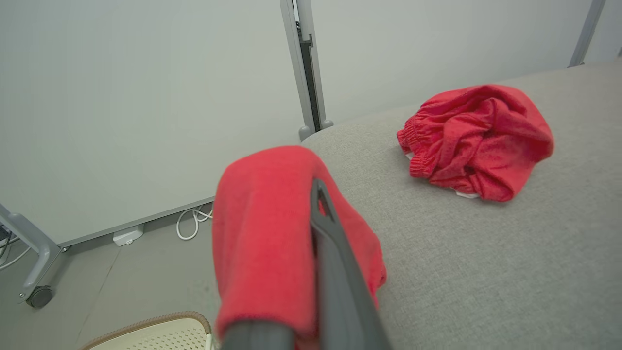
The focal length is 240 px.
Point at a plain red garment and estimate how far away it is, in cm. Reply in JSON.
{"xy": [476, 135], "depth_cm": 24.4}
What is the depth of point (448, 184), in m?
0.27
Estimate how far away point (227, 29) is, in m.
0.58
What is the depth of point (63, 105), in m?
0.57
